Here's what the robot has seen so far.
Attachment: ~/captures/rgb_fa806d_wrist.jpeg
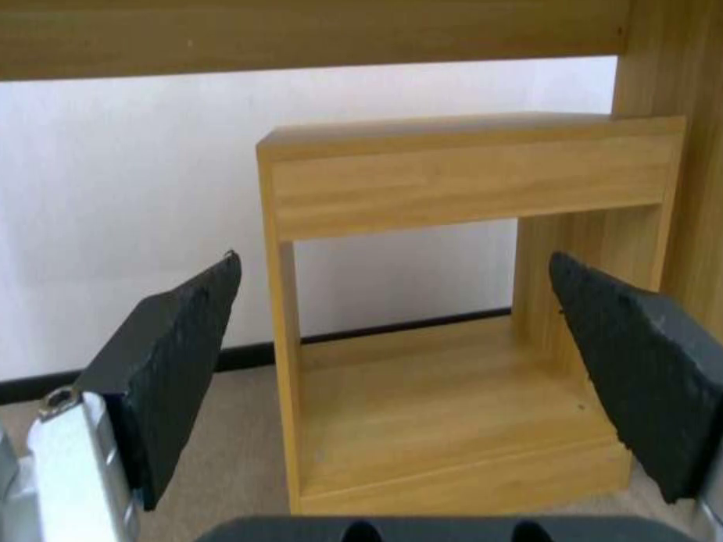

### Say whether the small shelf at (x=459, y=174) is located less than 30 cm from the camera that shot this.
No

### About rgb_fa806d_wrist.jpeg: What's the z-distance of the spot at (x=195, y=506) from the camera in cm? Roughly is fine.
70 cm

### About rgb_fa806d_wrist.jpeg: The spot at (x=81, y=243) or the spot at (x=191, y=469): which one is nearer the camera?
The spot at (x=191, y=469)

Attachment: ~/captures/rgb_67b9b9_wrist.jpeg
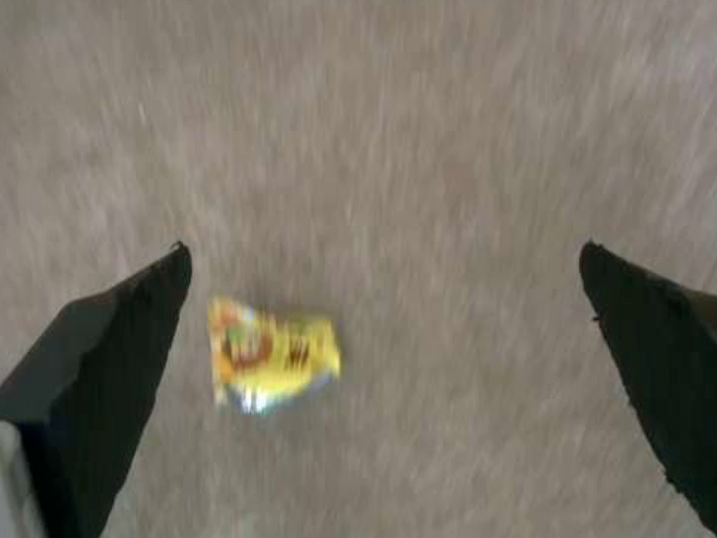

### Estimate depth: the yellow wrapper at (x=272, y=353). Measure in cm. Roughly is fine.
33 cm

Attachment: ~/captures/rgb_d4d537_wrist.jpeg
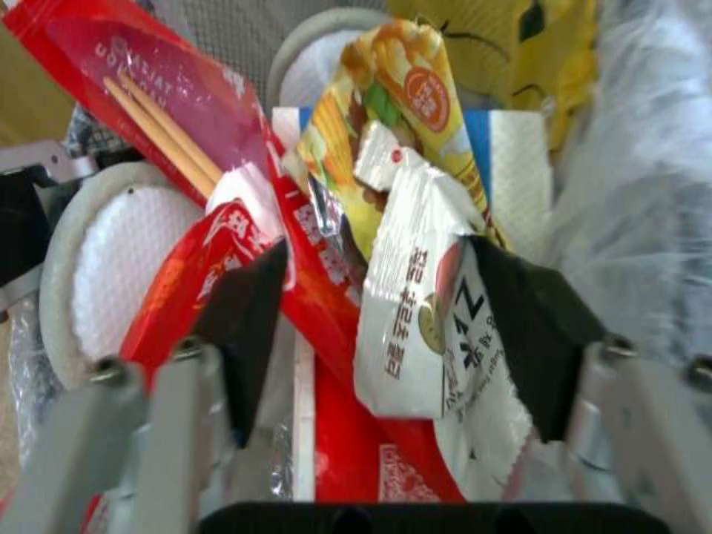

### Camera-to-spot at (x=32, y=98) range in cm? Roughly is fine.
63 cm

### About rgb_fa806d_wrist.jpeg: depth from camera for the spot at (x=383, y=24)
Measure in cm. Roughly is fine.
61 cm

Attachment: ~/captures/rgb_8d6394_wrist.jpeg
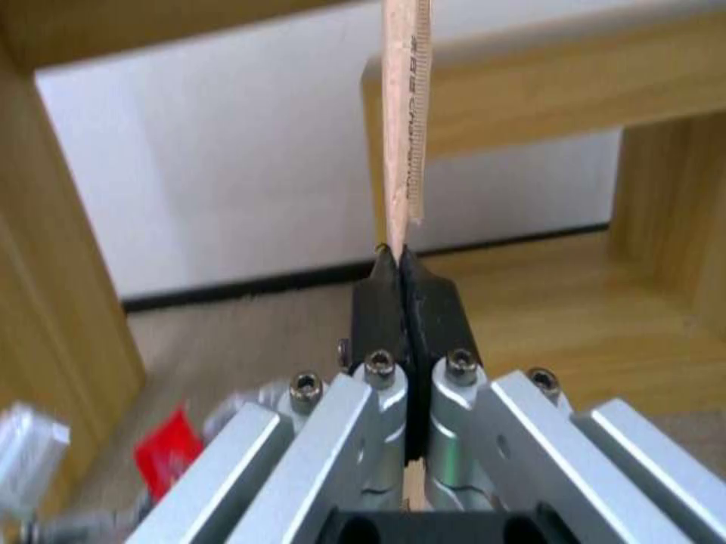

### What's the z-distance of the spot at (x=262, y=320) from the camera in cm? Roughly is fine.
105 cm

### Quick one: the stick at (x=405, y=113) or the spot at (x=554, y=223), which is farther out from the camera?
The spot at (x=554, y=223)

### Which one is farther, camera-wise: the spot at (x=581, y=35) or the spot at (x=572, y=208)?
The spot at (x=572, y=208)

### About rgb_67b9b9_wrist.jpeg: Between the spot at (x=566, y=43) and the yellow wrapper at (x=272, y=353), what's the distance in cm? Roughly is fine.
27 cm

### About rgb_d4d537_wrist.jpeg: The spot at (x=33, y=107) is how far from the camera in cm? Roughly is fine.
63 cm

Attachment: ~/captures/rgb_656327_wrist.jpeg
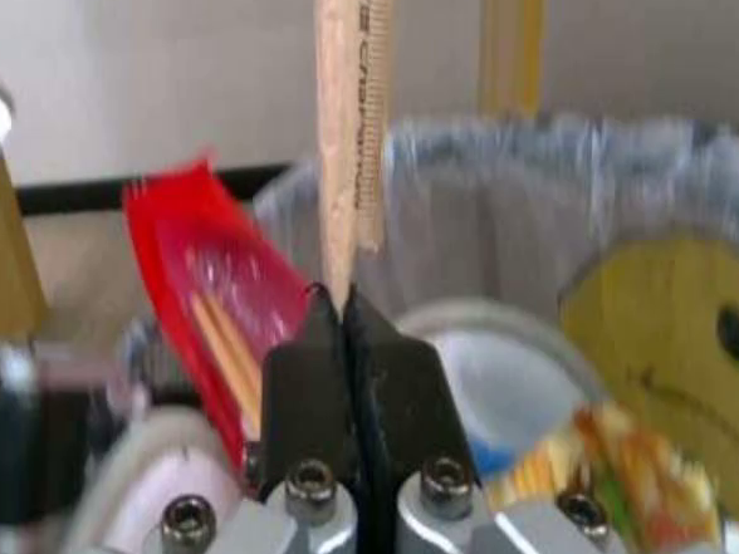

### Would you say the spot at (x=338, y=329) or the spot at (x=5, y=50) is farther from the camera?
The spot at (x=5, y=50)

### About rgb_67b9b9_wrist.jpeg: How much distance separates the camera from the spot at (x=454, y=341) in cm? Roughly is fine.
33 cm

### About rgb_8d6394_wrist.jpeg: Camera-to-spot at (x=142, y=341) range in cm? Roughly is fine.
107 cm

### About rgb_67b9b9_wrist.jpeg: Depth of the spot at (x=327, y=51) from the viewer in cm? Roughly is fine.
39 cm

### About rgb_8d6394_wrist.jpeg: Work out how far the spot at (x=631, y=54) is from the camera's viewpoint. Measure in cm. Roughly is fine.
43 cm

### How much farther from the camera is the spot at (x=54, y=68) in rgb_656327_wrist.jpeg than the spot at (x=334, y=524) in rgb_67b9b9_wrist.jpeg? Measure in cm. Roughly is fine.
69 cm

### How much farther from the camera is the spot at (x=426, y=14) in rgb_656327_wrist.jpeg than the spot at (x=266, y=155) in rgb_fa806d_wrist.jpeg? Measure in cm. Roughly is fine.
52 cm

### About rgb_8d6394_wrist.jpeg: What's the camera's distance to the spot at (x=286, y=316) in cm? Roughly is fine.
105 cm

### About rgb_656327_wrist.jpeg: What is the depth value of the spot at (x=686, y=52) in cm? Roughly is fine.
96 cm

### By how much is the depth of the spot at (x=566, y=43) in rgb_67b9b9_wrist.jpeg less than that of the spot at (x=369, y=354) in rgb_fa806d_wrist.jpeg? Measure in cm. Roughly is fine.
53 cm

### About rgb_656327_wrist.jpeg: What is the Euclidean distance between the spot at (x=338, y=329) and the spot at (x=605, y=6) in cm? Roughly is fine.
93 cm

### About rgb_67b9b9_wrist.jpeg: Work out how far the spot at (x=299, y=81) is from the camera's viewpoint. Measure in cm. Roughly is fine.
40 cm

